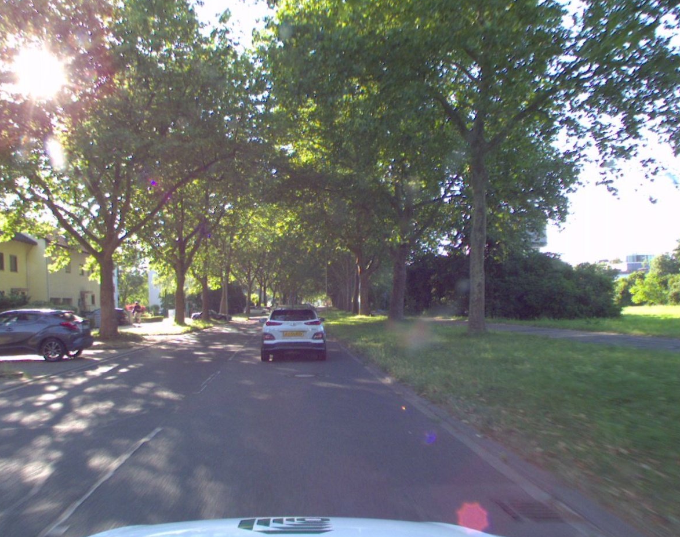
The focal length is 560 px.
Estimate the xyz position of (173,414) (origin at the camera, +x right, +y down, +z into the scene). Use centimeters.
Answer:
(-240, 206, 766)

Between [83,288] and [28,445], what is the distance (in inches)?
1907

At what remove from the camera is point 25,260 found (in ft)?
136

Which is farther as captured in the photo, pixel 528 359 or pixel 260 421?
pixel 528 359

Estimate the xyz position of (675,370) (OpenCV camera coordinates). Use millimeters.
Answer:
(4899, 1529, 8923)

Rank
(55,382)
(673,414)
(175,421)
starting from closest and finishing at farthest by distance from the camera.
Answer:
1. (673,414)
2. (175,421)
3. (55,382)

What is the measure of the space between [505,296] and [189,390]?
35005mm

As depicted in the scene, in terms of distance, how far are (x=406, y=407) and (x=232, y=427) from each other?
2.71m

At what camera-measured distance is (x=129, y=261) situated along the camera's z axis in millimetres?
28952

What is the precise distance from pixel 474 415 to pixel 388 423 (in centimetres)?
107

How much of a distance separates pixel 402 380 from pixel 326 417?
11.5 ft

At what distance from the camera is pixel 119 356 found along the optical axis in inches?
665

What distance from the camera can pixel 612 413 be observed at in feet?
21.8

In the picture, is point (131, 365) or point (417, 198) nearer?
point (131, 365)

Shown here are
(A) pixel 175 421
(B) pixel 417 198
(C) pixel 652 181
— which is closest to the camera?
(A) pixel 175 421

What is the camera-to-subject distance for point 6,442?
600cm

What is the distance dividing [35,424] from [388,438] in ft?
15.2

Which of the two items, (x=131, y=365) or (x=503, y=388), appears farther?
(x=131, y=365)

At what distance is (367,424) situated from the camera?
23.5ft

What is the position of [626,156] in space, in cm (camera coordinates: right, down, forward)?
(814, -314, 1764)

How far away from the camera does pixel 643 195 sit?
19515mm

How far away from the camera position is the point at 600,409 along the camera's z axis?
679 centimetres

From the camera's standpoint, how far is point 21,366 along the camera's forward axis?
14.3 m
